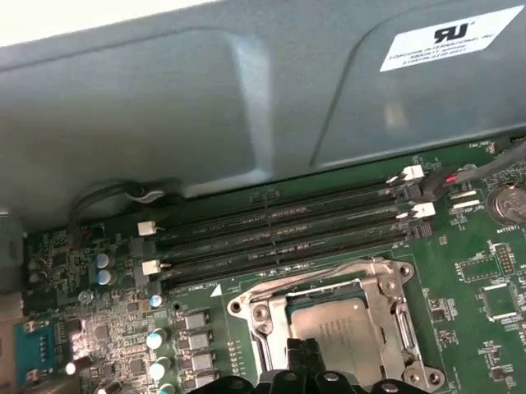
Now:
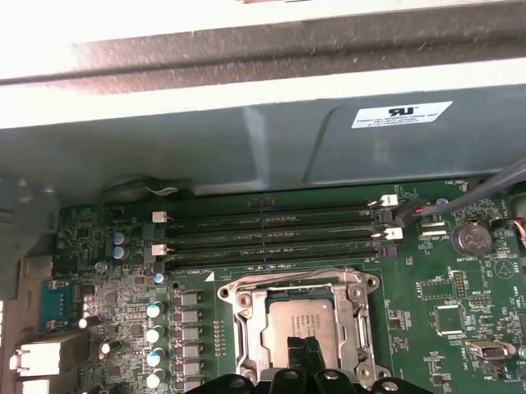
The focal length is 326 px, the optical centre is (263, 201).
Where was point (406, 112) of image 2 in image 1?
[456, 35]
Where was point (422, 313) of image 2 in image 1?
[468, 298]
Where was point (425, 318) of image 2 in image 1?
[472, 304]
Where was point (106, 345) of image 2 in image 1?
[102, 390]
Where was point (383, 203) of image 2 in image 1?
[406, 177]
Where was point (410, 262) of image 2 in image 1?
[444, 241]
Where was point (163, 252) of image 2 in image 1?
[157, 269]
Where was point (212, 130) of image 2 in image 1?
[198, 98]
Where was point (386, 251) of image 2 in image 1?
[420, 232]
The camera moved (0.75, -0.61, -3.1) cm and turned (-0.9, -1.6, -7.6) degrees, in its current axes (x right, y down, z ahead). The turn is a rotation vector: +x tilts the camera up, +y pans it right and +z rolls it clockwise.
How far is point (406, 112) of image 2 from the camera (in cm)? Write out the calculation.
Same point in image 1: (456, 35)
Lens distortion: small
Without the rotation = (456, 35) rotated by (0.9, 1.6, 7.6) degrees = (491, 54)
Shift in x = 491 - 406 = 85 px
Pixels from centre = 491 - 263 = 228 px
Depth = (focal length * move right - pixels from centre * move ahead) / shift = (326 * 0.75 - 228 * (-3.1)) / 85 = (244.5 - (-706.8)) / 85 = 951.3 / 85 = 11.2 cm
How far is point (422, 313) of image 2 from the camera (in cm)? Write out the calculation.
Same point in image 1: (468, 298)
Lens distortion: small
Without the rotation = (468, 298) rotated by (0.9, 1.6, 7.6) degrees = (465, 321)
Shift in x = 465 - 422 = 43 px
Pixels from centre = 465 - 263 = 202 px
Depth = (focal length * move right - pixels from centre * move ahead) / shift = (326 * 0.75 - 202 * (-3.1)) / 43 = (244.5 - (-626.2)) / 43 = 870.7 / 43 = 20.2 cm
